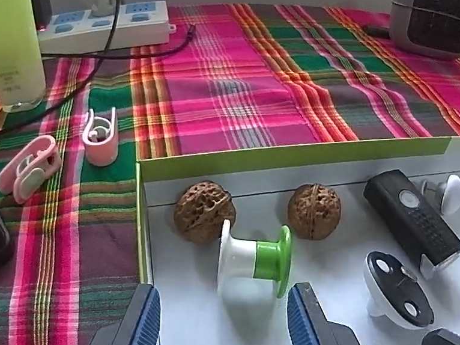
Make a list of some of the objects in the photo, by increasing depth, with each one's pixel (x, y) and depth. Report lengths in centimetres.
1. black and white oval object: [395, 293], 15.0 cm
2. green and white spool: [262, 259], 15.9 cm
3. brown walnut: [200, 213], 17.5 cm
4. brown walnut: [314, 210], 18.2 cm
5. pink clip: [99, 137], 23.8 cm

